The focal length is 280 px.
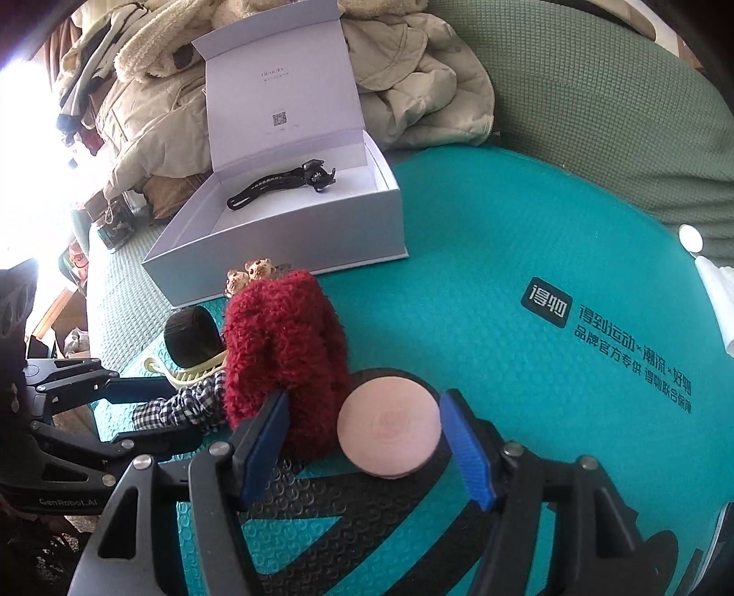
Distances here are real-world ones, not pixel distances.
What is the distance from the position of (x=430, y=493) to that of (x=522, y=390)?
0.079 m

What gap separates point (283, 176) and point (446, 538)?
0.407m

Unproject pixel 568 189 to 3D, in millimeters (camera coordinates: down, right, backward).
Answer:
(-172, 275, -278)

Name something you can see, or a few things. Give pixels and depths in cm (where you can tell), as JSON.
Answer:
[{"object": "round pink disc", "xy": [389, 429], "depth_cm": 12.4}, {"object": "red scrunchie", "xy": [284, 349], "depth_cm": 11.7}, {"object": "fleece", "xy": [161, 105]}]

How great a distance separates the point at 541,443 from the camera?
122 millimetres

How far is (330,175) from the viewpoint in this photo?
296 mm

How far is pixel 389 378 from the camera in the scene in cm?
13.9

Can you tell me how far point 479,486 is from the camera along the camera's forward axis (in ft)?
0.222

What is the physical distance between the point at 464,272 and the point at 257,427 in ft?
0.592

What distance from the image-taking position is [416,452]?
11.6 cm

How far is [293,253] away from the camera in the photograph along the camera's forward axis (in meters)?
0.205

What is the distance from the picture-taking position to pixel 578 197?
265 mm

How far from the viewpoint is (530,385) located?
0.145 meters

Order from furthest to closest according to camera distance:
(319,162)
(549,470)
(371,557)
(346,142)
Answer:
(346,142) > (319,162) > (371,557) > (549,470)

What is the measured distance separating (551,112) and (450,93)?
18.2 cm

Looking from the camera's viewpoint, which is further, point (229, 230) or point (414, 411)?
point (229, 230)

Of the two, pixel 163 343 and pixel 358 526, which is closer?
pixel 358 526

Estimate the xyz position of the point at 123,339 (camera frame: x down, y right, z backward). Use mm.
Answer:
(25, -260, -219)
